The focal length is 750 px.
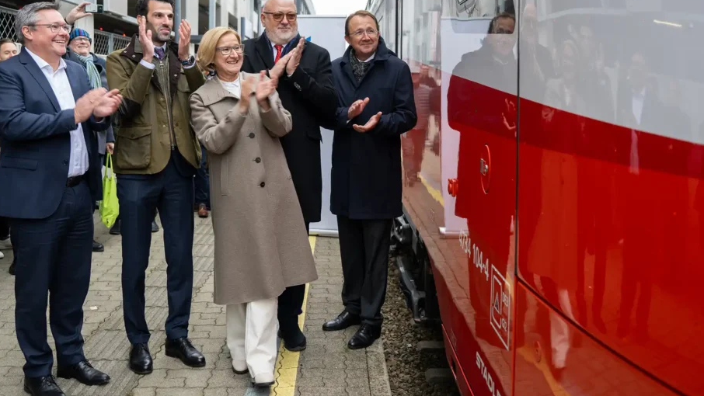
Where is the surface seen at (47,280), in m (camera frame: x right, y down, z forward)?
(-1.47, 0.40, 3.65)

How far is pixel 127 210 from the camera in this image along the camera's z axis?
393 centimetres

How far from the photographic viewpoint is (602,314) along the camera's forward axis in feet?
5.51

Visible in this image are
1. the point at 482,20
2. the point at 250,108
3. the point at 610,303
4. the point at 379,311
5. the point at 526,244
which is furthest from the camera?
the point at 379,311

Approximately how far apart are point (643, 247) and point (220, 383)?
2.86 metres

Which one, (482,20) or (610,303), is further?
(482,20)

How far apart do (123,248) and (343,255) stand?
1319mm

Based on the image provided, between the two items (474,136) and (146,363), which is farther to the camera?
(146,363)

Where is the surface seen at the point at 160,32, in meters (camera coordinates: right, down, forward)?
(-1.00, -0.86, 3.93)

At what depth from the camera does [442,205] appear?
3462 mm

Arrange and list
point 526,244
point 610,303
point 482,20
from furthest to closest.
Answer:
point 482,20 > point 526,244 > point 610,303

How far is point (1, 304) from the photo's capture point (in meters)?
5.35

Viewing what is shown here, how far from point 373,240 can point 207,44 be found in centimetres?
148

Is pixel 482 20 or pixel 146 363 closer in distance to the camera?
pixel 482 20

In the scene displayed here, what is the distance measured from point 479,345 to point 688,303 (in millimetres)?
1331

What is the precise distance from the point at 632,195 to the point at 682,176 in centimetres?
15

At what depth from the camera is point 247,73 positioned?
394cm

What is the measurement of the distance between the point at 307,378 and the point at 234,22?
117 ft

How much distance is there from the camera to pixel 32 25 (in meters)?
3.54

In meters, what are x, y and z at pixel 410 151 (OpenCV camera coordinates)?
(0.40, -0.31, 5.09)

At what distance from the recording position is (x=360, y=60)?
4.41m

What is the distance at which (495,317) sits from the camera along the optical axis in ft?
7.96

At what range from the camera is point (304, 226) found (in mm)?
3958
